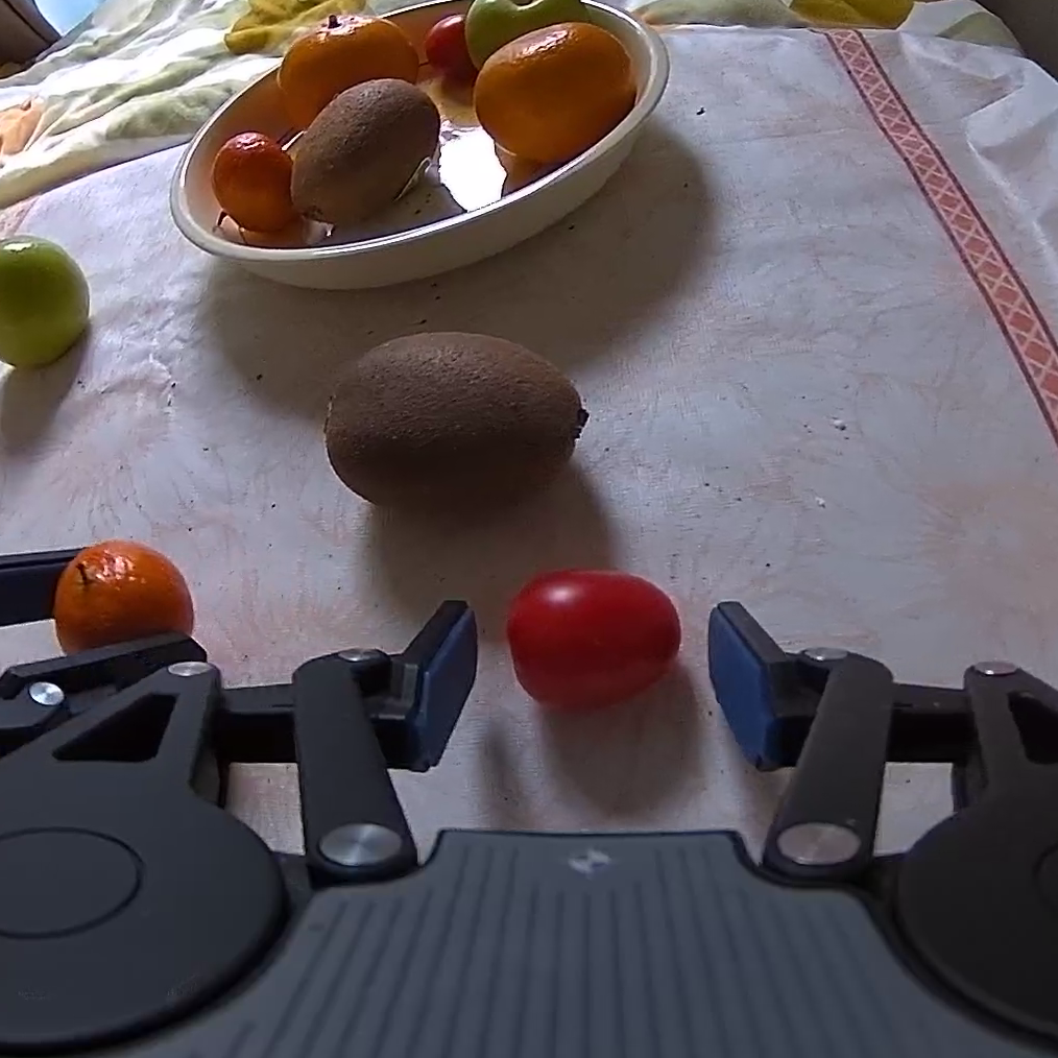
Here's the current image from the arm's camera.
Horizontally in the image, is the loose kiwi on the left or the right of the green apple?
right

Toward the green apple in the image: is the red tomato near (594, 652) moved up or down?
up

Someone wants to drag the cream bowl near (572, 187) to the green apple. Do they drag it right or left in the picture?
left

